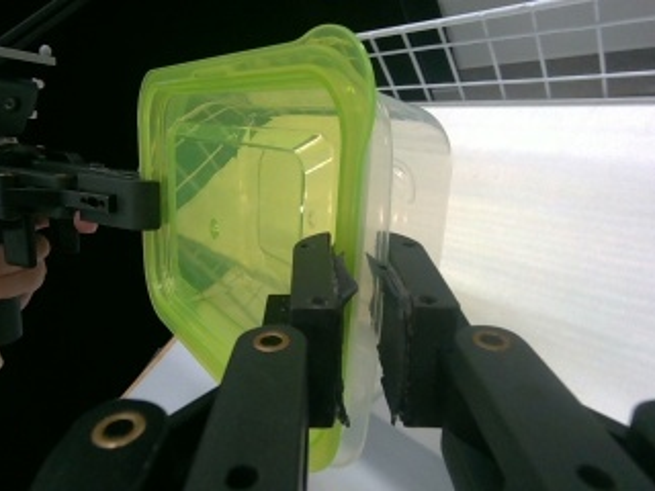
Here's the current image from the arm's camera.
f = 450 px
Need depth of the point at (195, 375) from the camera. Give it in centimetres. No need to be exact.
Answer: Approx. 51 cm
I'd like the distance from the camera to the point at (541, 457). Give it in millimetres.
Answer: Approx. 48 mm
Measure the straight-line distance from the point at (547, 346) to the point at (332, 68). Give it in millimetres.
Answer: Approx. 316 mm
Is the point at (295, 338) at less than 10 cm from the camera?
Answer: Yep
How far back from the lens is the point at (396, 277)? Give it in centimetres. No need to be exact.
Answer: Approx. 9 cm
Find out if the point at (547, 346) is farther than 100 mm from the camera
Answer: Yep
